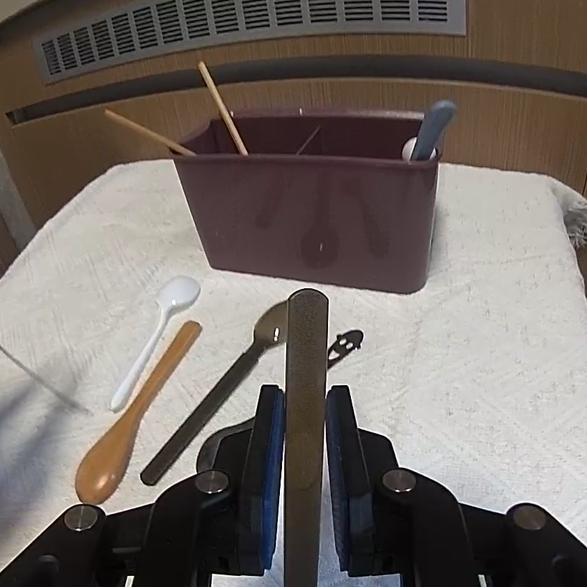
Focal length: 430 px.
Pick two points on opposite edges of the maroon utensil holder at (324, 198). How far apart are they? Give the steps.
Physical span ≈ 13.2 cm
Opposite edges: (297, 279), (309, 110)
Span in the image = √((309 - 297)² + (279 - 110)²) = 169 px
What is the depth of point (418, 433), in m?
0.22
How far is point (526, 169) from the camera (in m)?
0.43
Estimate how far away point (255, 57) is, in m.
0.43
